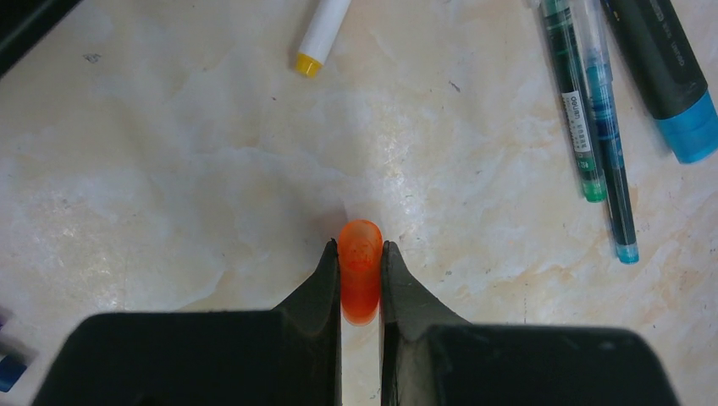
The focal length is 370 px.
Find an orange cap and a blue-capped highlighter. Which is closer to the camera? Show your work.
Orange cap: at (360, 275), depth ≈ 12.6 cm
Blue-capped highlighter: at (673, 80), depth ≈ 16.8 cm
Depths: 12.6 < 16.8
Closer to the camera: orange cap
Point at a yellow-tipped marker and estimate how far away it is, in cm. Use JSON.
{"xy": [320, 34], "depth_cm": 12.4}
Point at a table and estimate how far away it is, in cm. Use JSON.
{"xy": [169, 186], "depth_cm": 12.9}
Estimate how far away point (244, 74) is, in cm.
12.8
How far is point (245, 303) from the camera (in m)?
0.15
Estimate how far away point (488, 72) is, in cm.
15.5
